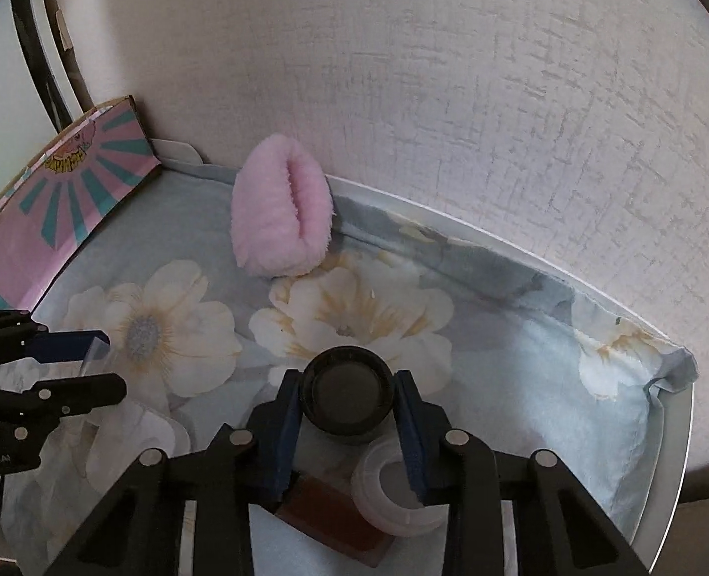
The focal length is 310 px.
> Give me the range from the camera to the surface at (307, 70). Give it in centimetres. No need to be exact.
Maybe 12 centimetres.
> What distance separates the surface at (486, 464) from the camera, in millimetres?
Maybe 63 millimetres.
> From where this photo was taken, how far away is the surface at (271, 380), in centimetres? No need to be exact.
I'd say 14 centimetres.
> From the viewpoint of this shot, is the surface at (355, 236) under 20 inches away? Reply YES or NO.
YES
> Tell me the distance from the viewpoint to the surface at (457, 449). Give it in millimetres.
70 millimetres.
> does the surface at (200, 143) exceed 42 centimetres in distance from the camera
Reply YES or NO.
NO
